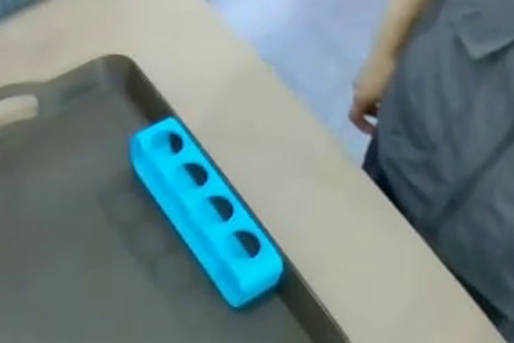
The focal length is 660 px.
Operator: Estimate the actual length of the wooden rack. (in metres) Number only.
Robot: not visible
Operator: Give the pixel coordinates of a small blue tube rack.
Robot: <204, 209>
